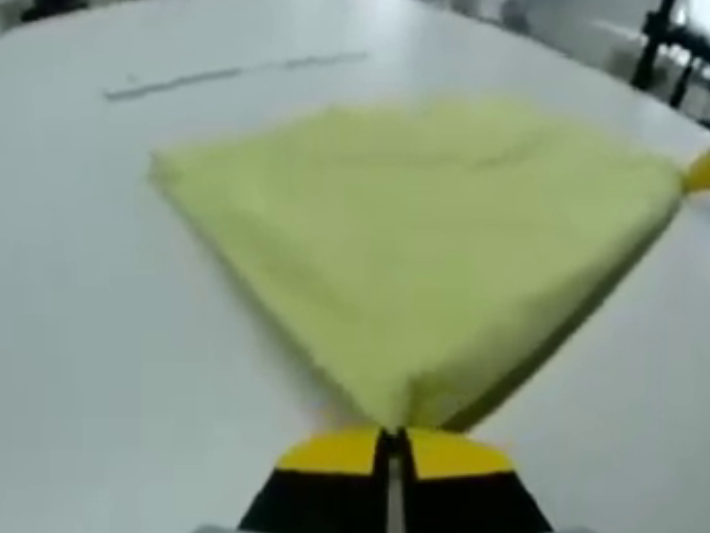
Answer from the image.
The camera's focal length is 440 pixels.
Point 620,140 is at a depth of 14 in.
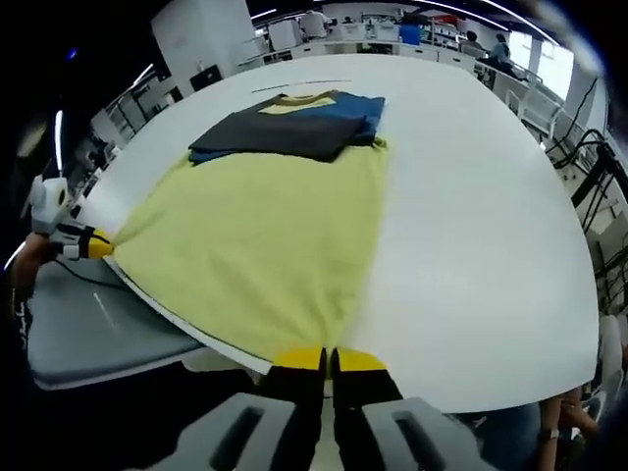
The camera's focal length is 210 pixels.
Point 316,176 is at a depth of 8 in.
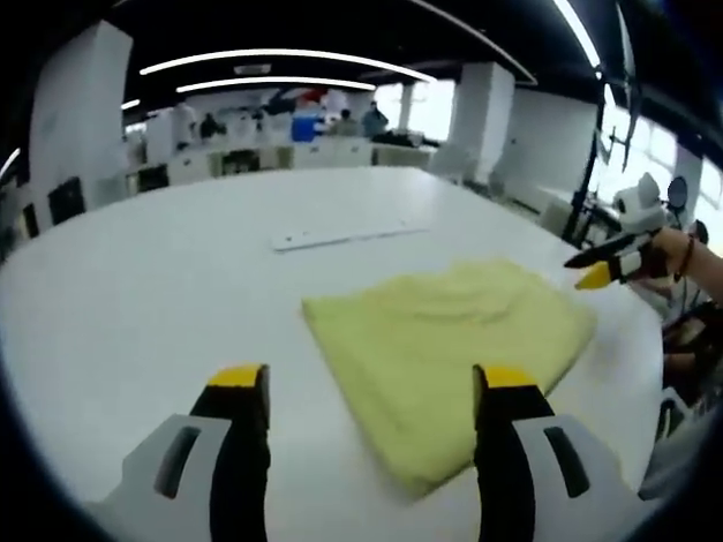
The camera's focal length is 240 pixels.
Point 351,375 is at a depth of 8 in.
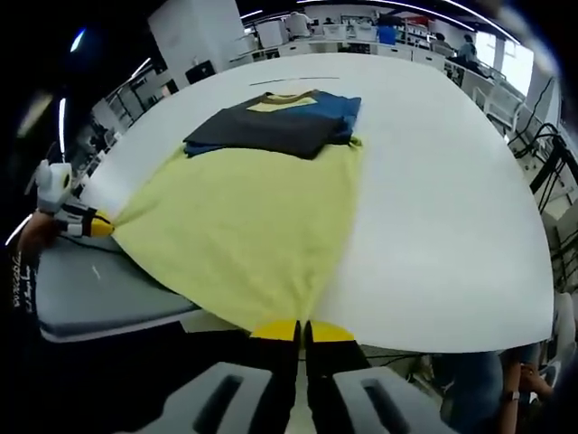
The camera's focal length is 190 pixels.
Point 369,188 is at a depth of 7 in.
